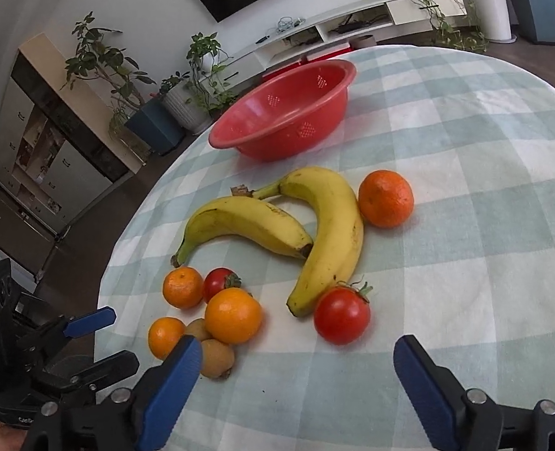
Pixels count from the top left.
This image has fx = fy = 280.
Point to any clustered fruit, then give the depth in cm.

x=234, y=316, 17 cm

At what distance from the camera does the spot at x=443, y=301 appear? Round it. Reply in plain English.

In camera coordinates, the spot at x=443, y=301 has a depth of 13 cm.

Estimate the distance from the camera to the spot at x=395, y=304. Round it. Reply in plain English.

The spot at x=395, y=304 lies at roughly 15 cm from the camera.

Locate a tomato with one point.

x=342, y=315

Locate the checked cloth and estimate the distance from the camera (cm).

x=503, y=229, 13 cm

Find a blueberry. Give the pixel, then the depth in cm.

I'd need a view that shows the blueberry, and this one doesn't.

